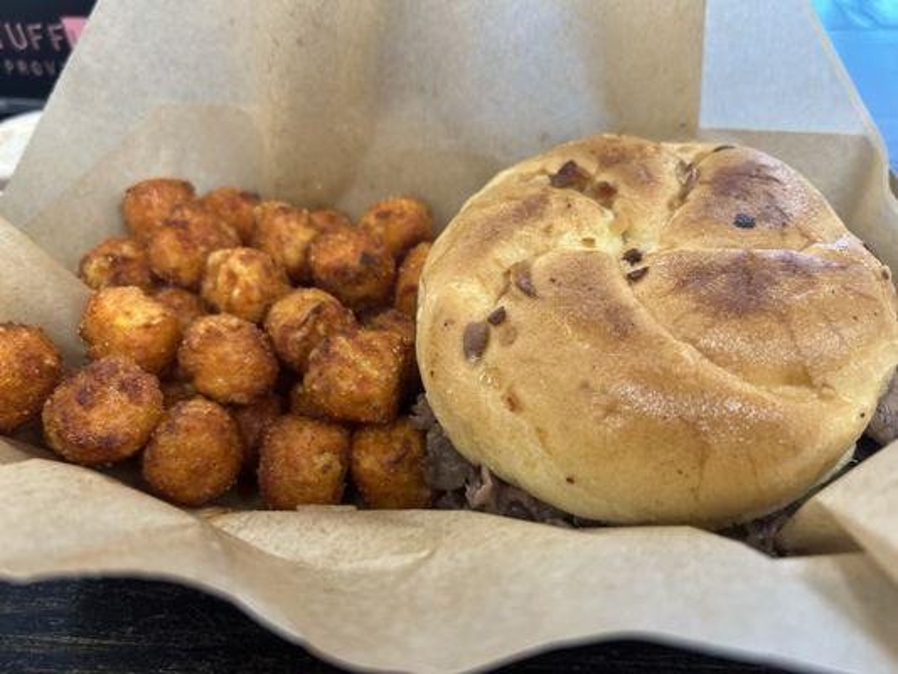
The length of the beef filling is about 10 cm.
